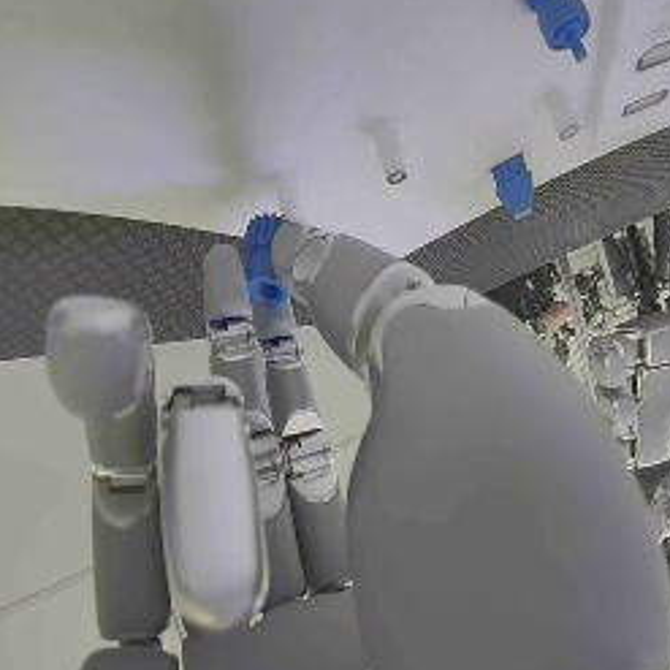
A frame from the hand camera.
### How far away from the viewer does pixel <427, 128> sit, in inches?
5

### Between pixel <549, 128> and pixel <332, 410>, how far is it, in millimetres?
1040

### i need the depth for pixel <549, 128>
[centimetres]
15

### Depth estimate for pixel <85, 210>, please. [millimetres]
104

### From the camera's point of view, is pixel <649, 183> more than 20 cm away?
Yep.

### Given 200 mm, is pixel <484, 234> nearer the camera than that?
Nope.

